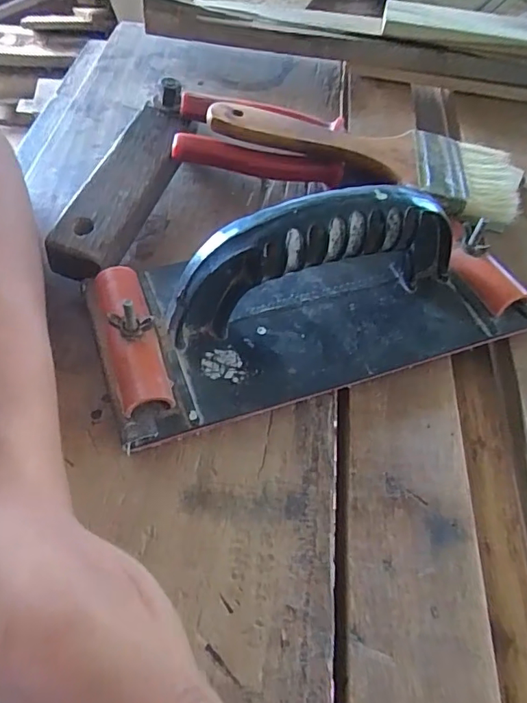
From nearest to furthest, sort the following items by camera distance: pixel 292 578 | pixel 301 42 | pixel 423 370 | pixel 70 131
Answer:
pixel 292 578 < pixel 423 370 < pixel 70 131 < pixel 301 42

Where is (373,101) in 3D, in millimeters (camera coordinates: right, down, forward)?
(93, -213, 452)

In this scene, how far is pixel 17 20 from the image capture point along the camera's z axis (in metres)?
2.017

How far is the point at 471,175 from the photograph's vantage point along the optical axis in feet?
1.037

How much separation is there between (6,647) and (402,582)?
0.150 m

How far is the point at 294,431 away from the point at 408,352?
71 mm

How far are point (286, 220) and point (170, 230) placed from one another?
0.119 metres

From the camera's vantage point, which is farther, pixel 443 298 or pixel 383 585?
pixel 443 298

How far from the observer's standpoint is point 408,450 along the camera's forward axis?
0.788 ft

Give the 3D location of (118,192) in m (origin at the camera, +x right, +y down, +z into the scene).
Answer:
(-0.081, -0.089, 0.292)

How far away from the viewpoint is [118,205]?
0.939 feet

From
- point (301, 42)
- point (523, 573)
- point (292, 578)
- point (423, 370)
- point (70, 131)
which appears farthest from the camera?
point (301, 42)

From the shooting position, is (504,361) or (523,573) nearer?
(523,573)

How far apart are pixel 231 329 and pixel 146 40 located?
32.3cm

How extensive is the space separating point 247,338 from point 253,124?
13.8 centimetres

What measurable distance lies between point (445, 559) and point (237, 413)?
10.4cm

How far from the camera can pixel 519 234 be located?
338 millimetres

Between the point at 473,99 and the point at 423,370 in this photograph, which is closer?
the point at 423,370

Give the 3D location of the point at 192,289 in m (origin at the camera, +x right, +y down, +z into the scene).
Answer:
(-0.031, -0.027, 0.229)

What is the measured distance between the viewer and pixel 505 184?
1.054 ft

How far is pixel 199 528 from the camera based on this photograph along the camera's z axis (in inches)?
8.29

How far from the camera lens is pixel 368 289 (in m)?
0.282

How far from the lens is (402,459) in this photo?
0.237 metres
